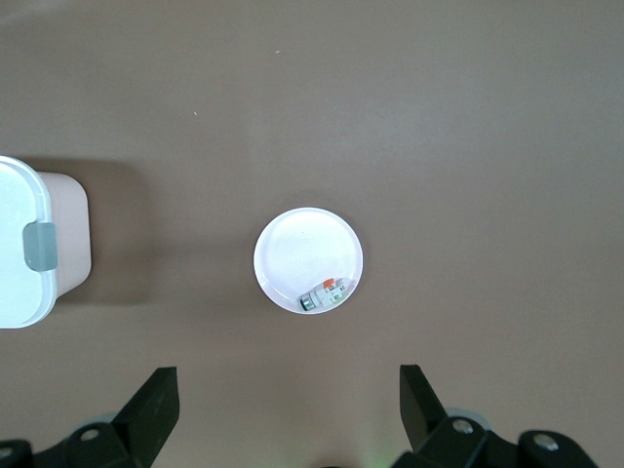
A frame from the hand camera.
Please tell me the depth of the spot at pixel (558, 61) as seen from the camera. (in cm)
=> 60cm
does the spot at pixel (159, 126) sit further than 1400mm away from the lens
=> no
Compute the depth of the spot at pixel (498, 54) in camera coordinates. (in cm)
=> 60cm
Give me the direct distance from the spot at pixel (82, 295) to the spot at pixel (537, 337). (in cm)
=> 82cm
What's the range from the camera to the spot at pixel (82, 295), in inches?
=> 27in
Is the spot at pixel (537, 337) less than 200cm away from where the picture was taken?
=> yes
